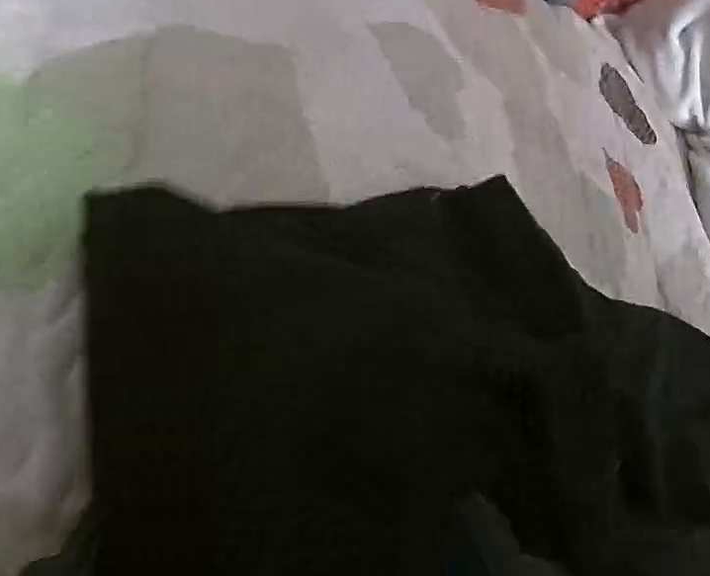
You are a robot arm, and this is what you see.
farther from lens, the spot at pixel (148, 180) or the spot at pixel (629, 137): spot at pixel (629, 137)
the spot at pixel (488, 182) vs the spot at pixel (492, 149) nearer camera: spot at pixel (488, 182)
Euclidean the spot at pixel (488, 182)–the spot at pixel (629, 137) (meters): 0.296
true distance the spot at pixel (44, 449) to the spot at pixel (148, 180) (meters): 0.077
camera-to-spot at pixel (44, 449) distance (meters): 0.109
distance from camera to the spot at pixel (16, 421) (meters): 0.108
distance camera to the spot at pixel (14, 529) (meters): 0.098
